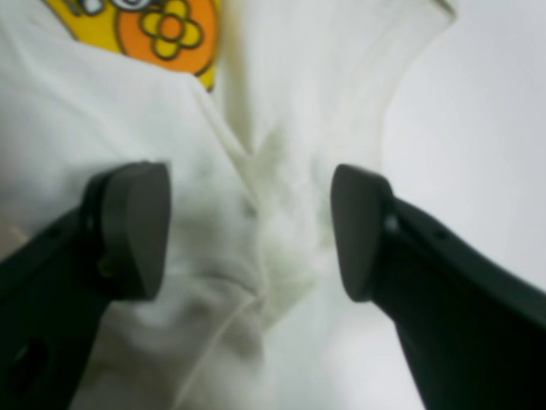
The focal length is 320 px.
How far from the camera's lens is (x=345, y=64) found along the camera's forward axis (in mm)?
183

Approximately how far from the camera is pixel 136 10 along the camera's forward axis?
129 mm

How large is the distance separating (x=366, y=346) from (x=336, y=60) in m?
0.153

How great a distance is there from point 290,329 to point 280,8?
15.3cm

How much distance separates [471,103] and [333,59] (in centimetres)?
10.1

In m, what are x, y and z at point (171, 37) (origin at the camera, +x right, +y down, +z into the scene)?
(-0.043, -0.071, 0.133)

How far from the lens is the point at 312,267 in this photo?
163 mm

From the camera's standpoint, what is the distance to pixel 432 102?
210 millimetres

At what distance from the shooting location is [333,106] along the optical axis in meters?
0.180

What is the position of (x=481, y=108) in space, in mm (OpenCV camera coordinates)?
(132, -62, 216)

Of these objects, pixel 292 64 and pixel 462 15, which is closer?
pixel 292 64

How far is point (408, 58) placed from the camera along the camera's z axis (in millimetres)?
205

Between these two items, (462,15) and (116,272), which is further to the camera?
(462,15)

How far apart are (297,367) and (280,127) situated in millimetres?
120

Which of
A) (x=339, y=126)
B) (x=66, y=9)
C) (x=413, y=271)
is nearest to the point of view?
(x=413, y=271)

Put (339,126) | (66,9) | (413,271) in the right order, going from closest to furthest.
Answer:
(413,271) < (66,9) < (339,126)

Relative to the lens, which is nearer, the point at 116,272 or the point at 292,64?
the point at 116,272

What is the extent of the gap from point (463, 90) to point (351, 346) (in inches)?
6.78

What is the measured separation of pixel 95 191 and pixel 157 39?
0.085 meters

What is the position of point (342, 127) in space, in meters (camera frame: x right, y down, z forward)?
(0.038, -0.043, 0.183)

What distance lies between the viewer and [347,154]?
18.3 centimetres

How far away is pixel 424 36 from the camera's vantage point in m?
0.209

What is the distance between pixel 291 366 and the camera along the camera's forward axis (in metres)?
0.165
